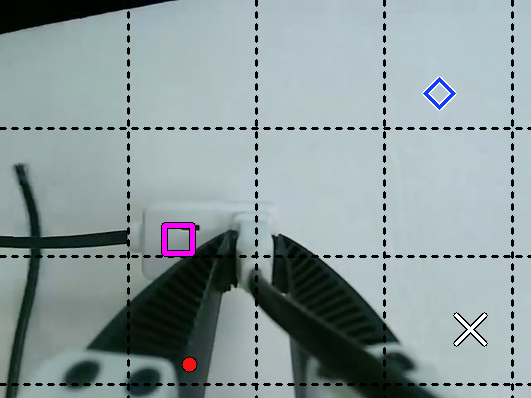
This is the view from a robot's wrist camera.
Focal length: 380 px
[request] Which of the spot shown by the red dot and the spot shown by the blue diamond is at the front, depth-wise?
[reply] spot shown by the red dot
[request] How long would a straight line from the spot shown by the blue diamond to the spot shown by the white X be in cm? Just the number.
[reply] 12.2
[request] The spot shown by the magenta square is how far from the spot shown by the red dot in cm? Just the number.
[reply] 6.9
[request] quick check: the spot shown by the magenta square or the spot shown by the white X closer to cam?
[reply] spot shown by the magenta square
